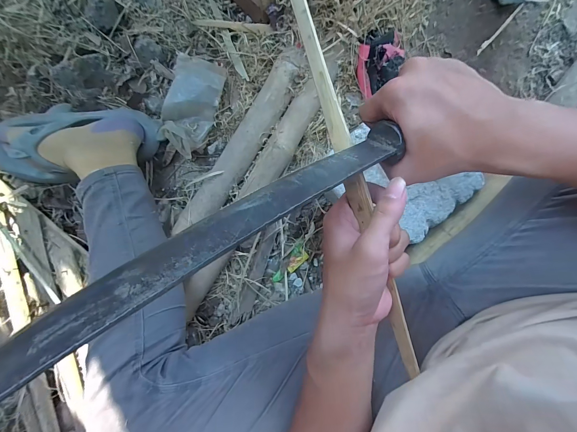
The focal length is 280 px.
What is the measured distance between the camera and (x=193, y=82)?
1.585ft

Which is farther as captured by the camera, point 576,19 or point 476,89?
point 576,19

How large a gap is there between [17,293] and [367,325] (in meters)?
0.58

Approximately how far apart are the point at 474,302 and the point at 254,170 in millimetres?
359

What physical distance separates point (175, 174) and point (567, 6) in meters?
0.78

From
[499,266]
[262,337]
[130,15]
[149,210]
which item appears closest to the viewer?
[499,266]

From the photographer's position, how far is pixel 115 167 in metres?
0.42

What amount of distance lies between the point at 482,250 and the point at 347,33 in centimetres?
36.9

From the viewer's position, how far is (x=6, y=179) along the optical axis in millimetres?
501

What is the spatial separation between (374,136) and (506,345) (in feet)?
0.68

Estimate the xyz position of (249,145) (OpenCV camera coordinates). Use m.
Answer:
(-0.065, -0.117, 0.463)

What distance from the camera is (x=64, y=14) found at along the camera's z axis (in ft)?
1.56

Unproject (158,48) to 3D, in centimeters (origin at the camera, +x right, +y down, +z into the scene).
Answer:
(-22.7, -29.4, 48.9)

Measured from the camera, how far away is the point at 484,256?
0.30 m

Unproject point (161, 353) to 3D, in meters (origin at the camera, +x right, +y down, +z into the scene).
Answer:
(-0.167, 0.182, 0.369)

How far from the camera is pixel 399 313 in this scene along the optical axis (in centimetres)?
25.4

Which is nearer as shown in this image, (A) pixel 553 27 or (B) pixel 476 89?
(B) pixel 476 89

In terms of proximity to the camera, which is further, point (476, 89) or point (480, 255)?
point (480, 255)

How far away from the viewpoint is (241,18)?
1.615 feet

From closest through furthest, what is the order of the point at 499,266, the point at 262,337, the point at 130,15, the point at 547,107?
the point at 547,107 → the point at 499,266 → the point at 262,337 → the point at 130,15

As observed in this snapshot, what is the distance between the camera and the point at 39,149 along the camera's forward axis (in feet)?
1.47

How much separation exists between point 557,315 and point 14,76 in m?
0.80

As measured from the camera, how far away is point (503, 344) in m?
0.23
